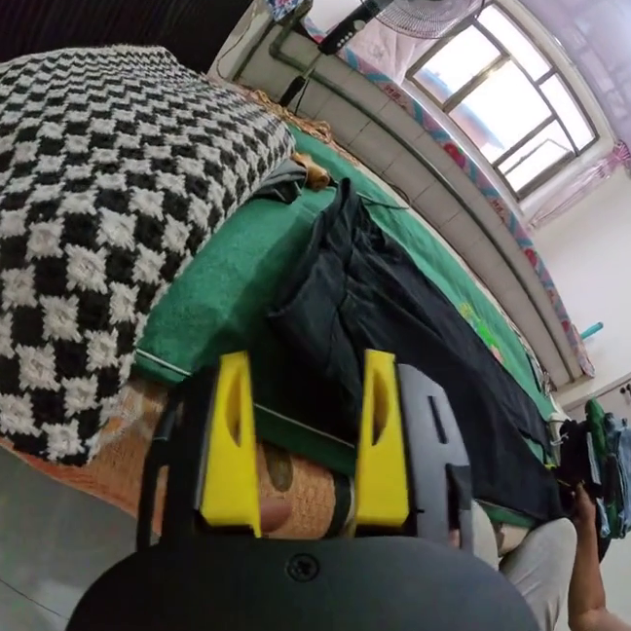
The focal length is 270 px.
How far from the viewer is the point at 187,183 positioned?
0.12 m

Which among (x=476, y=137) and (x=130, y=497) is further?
(x=476, y=137)

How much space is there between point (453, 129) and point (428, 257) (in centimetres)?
299.9

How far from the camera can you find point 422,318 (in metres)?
0.34

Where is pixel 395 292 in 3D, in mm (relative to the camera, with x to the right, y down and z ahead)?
(100, -30, 338)

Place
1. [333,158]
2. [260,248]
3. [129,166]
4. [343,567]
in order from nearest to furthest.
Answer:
1. [343,567]
2. [129,166]
3. [260,248]
4. [333,158]

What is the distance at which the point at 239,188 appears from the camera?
169 mm

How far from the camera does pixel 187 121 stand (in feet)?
0.49

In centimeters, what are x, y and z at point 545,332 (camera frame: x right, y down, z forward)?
(175.0, 6.2, 166.8)

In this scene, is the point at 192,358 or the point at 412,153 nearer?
the point at 192,358

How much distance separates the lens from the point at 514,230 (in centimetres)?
127.9

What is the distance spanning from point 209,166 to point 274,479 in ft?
0.65

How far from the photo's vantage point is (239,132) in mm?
175

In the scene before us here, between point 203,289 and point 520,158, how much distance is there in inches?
159.91

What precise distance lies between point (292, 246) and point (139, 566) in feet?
0.97

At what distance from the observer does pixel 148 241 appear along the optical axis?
0.345 feet

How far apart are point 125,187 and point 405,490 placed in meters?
0.16

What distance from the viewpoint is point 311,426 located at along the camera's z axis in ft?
0.59

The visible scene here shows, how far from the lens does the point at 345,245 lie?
30.9 cm

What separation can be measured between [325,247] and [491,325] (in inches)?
28.33

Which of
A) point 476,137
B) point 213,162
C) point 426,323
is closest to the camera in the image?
point 213,162

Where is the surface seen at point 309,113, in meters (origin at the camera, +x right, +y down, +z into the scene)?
(-0.024, -0.970, 1.138)

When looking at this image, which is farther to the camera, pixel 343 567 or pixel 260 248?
pixel 260 248
